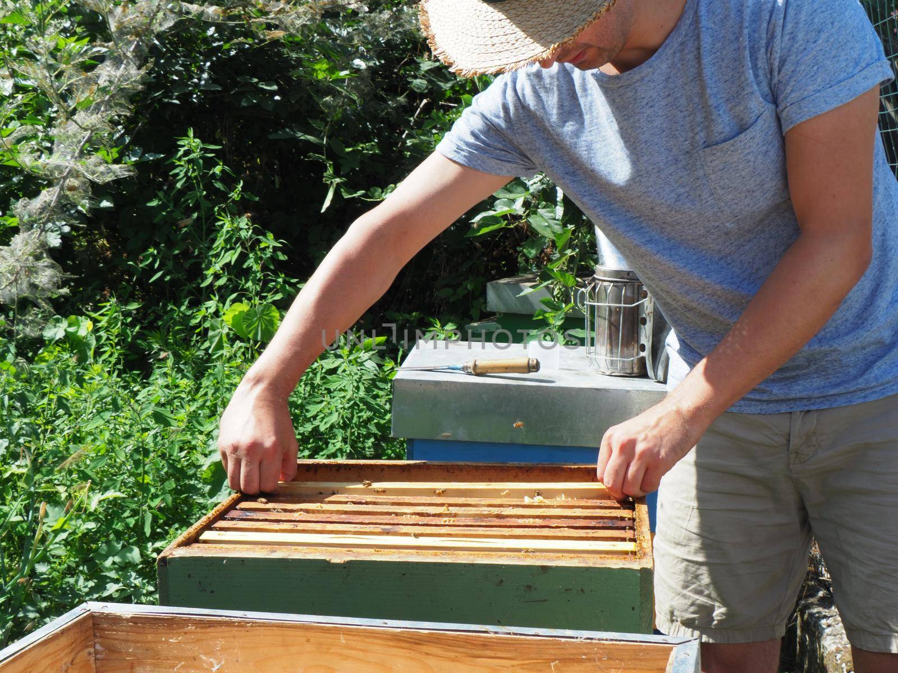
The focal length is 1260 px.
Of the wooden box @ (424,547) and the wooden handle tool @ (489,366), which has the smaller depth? The wooden box
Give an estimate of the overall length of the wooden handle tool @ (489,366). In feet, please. 0.6 feet
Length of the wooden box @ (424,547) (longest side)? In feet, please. 1.5 feet
